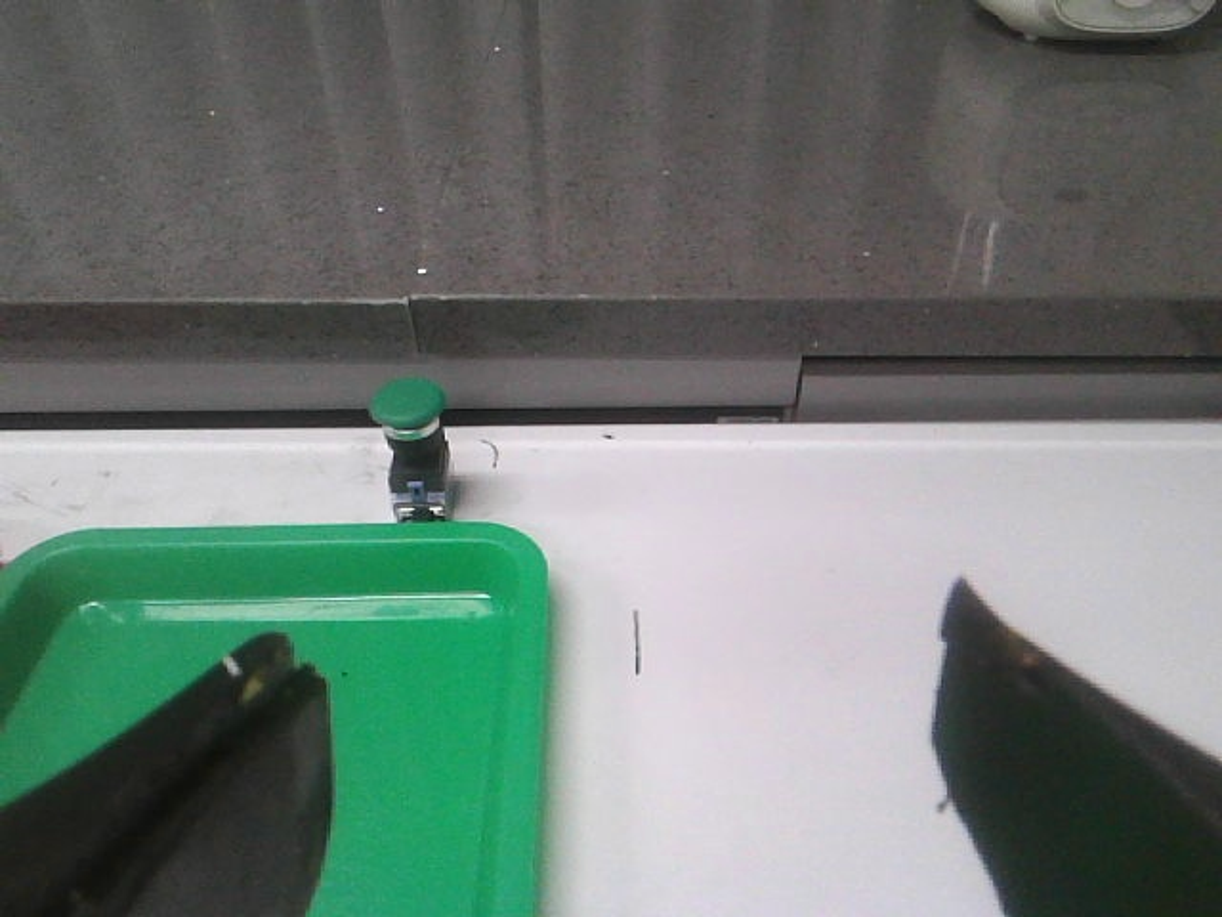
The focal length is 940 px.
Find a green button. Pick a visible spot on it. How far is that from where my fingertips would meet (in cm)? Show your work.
Where the fingertips would meet: pixel (629, 694), depth ~ 11.7 cm
Green button: pixel (405, 402), depth ~ 48.0 cm
Ahead = object depth - fingertip depth = 48.0 - 11.7 = 36.3 cm
Right of the fingertips ~ -10.5 cm
Down from the fingertips ~ -4.9 cm
Straight-line distance = sqrt(ahead**2 + right**2 + down**2) = sqrt(36.3**2 + (-10.5)**2 + (-4.9)**2) = 38.1 cm
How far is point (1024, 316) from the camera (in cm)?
52.4
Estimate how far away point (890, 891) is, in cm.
36.2
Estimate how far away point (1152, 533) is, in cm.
50.5
